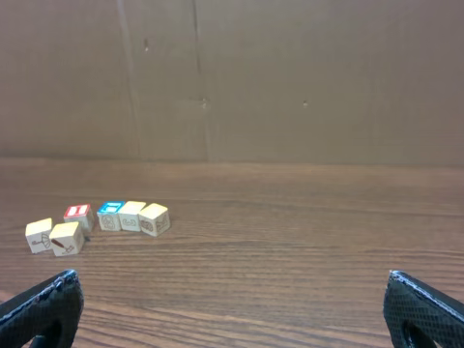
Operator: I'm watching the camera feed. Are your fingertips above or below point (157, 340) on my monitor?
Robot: above
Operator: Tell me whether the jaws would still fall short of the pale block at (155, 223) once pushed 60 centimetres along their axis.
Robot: no
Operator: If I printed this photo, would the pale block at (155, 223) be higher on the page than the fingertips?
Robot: yes
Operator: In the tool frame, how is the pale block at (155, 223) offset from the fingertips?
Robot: 10 centimetres left; 17 centimetres down; 28 centimetres forward
